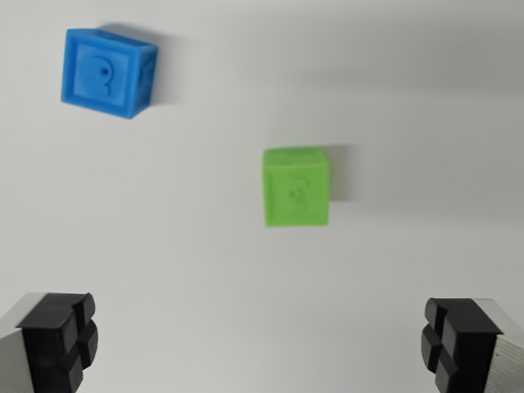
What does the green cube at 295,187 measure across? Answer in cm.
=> approximately 5.3 centimeters
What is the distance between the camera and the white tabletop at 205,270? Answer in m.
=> approximately 0.423 meters
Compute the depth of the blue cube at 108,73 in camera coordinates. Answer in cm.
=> approximately 30.9 centimeters
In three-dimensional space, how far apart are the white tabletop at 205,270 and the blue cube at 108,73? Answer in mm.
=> approximately 209 millimeters
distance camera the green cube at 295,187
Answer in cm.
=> approximately 33.6 centimeters
